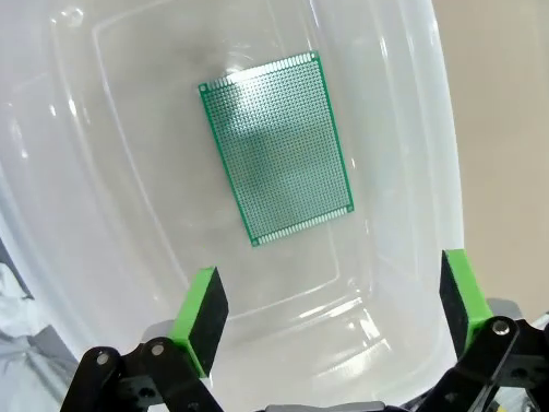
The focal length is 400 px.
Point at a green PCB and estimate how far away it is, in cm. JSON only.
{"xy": [269, 113], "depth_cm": 26.0}
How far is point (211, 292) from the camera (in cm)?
12.7
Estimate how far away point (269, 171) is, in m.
0.271
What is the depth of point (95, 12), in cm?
21.6
